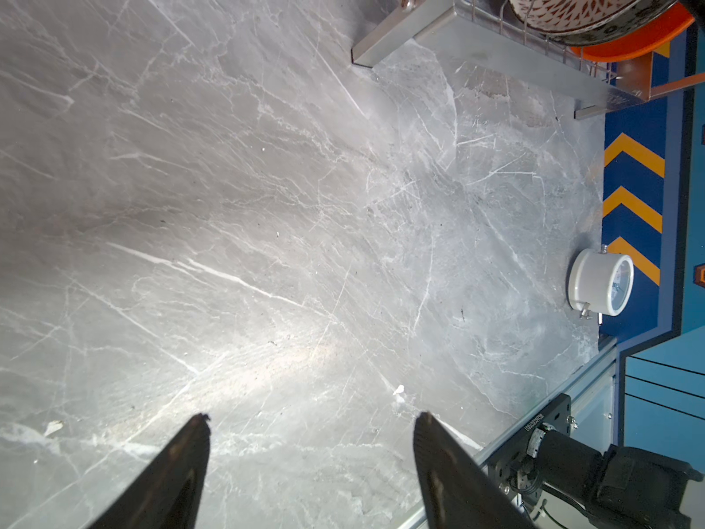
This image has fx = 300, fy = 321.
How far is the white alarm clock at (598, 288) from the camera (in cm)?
39.3
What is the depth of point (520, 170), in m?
0.351
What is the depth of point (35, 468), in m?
0.148
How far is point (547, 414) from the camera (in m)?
0.420
